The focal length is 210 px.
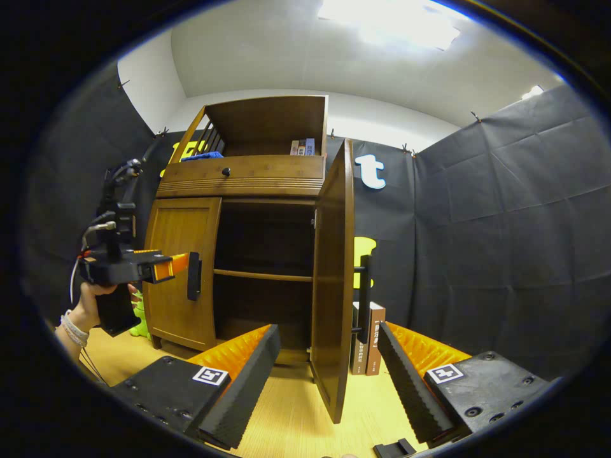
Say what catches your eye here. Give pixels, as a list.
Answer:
- wooden floor [299, 413]

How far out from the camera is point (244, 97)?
193.9 cm

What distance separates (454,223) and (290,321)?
101.3cm

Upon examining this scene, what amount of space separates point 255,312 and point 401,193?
1.181m

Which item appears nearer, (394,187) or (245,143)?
(245,143)

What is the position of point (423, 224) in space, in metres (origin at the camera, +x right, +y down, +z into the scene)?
(0.731, -0.038, 1.117)

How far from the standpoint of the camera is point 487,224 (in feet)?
2.250

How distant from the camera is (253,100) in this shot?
768 millimetres

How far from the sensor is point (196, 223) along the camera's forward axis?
1.781 ft

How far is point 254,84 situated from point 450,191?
262.7 centimetres

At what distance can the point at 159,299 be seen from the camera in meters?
0.488

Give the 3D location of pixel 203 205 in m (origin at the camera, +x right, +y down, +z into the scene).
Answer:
(-0.307, -0.081, 0.555)

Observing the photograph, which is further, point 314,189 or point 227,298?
point 227,298

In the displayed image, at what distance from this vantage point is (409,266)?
1115 mm

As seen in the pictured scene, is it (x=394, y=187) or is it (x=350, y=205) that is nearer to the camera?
(x=350, y=205)

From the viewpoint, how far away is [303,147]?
890 millimetres

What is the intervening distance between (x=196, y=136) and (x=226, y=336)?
142.9cm

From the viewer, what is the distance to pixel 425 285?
3.255 feet
